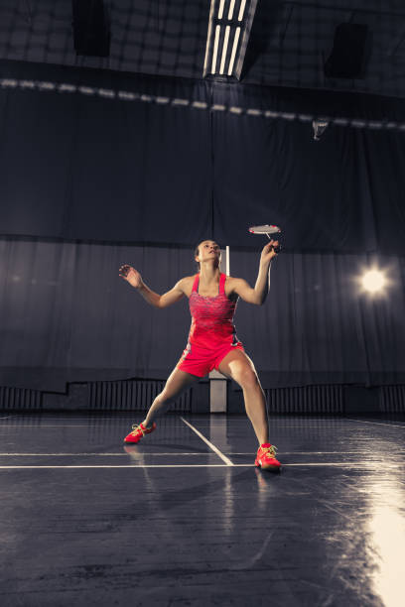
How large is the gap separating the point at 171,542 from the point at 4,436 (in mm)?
2260

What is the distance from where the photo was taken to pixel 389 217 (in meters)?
6.79

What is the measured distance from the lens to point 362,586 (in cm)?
72

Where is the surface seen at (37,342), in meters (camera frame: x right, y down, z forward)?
(-2.28, 0.54, 6.04)

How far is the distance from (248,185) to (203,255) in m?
4.56

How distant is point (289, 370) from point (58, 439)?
4.32 meters

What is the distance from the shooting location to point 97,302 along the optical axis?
6.35 m

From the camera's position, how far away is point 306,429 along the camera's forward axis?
3488 mm

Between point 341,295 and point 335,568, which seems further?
point 341,295

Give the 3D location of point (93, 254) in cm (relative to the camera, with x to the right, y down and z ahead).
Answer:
(-163, -74, 659)

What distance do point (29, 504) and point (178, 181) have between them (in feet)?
18.7

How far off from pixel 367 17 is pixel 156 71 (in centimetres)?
299

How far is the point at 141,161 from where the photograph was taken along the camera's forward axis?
21.0ft

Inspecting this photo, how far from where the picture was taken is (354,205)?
6754 mm

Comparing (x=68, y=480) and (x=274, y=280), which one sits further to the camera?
(x=274, y=280)

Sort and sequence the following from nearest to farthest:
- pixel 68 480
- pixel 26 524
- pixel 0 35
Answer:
pixel 26 524
pixel 68 480
pixel 0 35

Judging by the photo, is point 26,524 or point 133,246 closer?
point 26,524

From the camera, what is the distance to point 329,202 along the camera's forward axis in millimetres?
6633

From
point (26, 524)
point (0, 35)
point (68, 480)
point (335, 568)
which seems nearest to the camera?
point (335, 568)

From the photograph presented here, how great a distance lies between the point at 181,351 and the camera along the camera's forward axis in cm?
621

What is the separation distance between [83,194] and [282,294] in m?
3.27

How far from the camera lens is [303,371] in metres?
6.43

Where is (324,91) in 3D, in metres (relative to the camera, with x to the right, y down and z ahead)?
(1.93, -3.37, 6.96)
